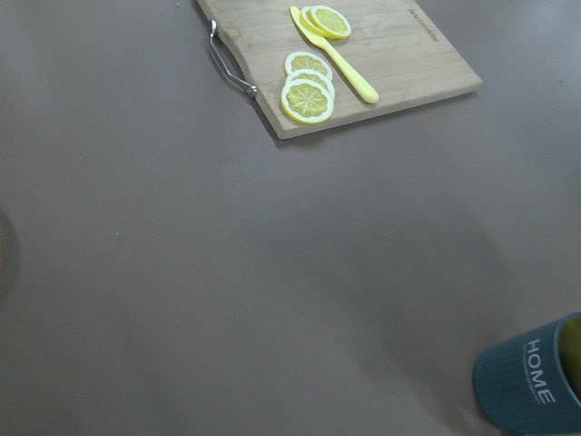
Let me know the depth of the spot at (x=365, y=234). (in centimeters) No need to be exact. ~42 centimeters
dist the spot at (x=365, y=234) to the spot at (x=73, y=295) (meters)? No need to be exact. ~0.26 meters
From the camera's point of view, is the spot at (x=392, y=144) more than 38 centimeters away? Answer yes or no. yes
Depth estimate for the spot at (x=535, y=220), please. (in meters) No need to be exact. ~0.50 meters
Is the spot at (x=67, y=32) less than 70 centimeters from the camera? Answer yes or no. yes
